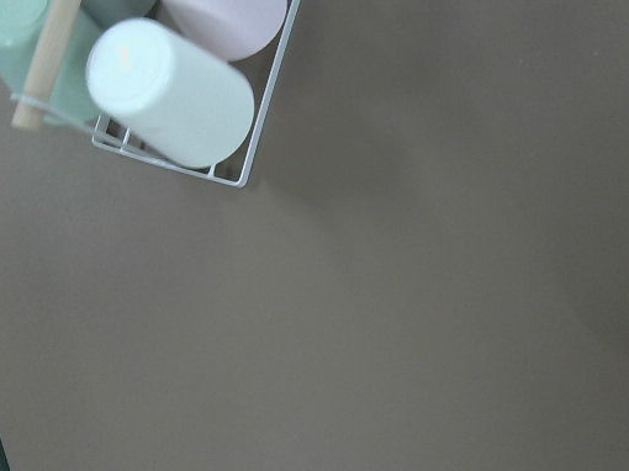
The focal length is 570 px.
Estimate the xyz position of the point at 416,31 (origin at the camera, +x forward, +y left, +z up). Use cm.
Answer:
(44.6, -8.0, 16.0)

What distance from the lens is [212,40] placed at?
365mm

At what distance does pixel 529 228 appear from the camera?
0.422 metres

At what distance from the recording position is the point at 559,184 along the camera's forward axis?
0.420 m

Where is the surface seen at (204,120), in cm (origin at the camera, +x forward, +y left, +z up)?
(34.1, 6.5, 6.8)

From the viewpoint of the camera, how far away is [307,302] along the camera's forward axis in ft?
1.470

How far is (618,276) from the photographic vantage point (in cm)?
40.9

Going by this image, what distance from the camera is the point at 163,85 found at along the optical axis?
309 millimetres

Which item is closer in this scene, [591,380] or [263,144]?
[591,380]

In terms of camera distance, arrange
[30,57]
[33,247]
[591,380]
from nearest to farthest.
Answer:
[30,57] → [591,380] → [33,247]

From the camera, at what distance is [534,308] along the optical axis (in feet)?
1.371

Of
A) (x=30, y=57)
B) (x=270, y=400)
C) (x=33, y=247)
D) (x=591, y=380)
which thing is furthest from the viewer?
(x=33, y=247)

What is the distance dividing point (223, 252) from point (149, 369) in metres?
0.111

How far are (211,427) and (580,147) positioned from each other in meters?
0.355

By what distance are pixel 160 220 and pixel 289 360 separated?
154 millimetres

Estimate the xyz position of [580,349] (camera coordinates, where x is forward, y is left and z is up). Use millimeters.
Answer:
(411, -195, -84)

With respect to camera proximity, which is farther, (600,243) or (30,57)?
(600,243)

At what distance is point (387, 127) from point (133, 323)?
257mm

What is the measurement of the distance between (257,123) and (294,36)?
7.7 cm

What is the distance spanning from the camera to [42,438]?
1.570 ft

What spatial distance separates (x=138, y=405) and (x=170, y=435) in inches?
1.41

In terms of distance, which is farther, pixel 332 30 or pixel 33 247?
pixel 33 247

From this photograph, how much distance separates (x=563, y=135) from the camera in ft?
1.385
